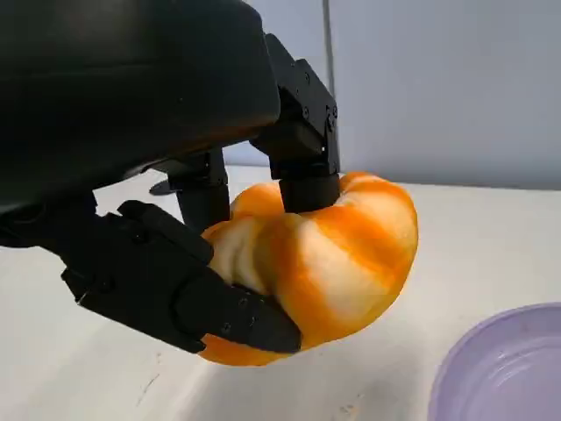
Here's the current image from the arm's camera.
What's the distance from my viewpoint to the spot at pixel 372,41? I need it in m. 0.373
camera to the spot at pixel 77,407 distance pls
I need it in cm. 22.2
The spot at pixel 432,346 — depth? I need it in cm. 23.0
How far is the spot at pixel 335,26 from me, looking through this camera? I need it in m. 0.380
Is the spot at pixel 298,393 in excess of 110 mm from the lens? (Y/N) Y
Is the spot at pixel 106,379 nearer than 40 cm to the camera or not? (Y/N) Y
